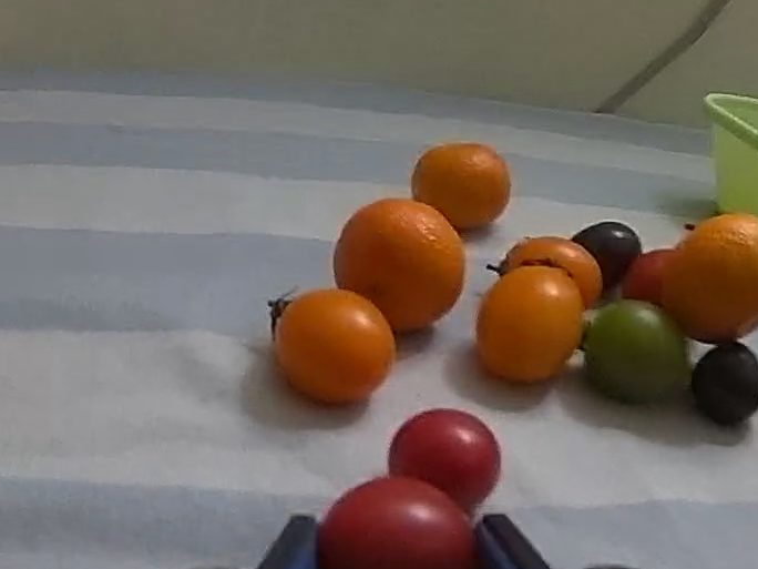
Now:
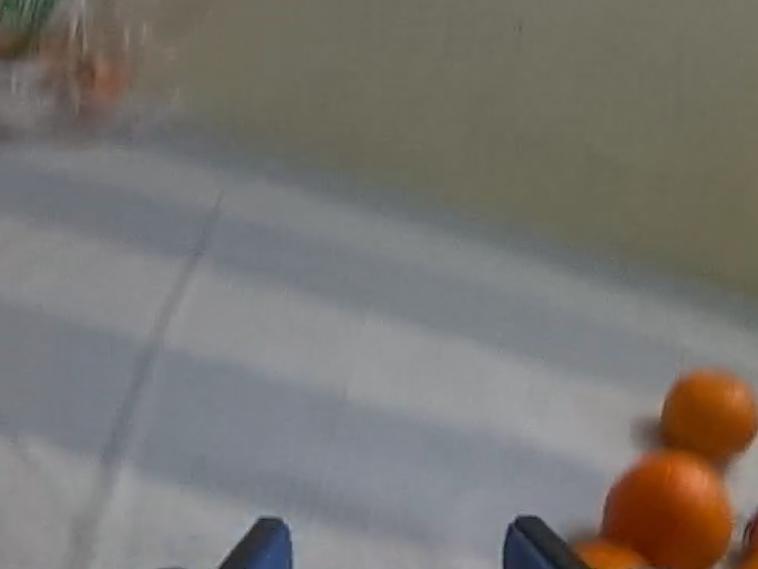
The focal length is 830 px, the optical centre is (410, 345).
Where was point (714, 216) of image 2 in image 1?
[479, 34]
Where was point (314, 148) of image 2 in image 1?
[79, 53]
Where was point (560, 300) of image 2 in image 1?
[320, 128]
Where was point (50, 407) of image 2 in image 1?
out of view
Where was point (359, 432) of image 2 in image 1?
[104, 256]
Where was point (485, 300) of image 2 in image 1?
[240, 138]
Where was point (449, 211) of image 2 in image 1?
[213, 80]
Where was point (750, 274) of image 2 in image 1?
[530, 84]
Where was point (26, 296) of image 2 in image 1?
out of view
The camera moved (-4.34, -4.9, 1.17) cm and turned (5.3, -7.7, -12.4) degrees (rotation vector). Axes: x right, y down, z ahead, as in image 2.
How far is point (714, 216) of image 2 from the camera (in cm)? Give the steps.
Match in image 1: (479, 34)
Lens distortion: too large to triangulate
Estimated depth ~ 49.0 cm
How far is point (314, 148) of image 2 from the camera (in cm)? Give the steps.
Match in image 1: (79, 53)
Lens distortion: too large to triangulate
Estimated depth ~ 47.4 cm
